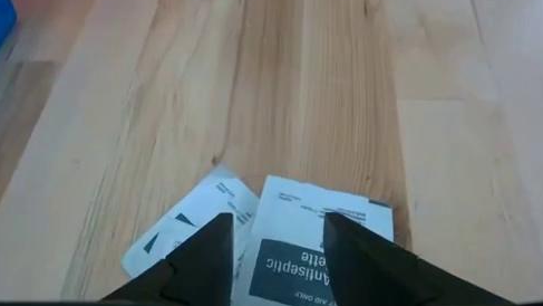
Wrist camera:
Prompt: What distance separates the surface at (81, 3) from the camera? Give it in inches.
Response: 8.9 inches

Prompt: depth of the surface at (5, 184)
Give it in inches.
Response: 6.2 inches

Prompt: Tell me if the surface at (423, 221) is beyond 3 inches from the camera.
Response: yes

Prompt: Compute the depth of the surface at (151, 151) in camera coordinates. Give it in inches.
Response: 6.4 inches

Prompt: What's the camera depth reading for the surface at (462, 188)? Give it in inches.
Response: 5.8 inches

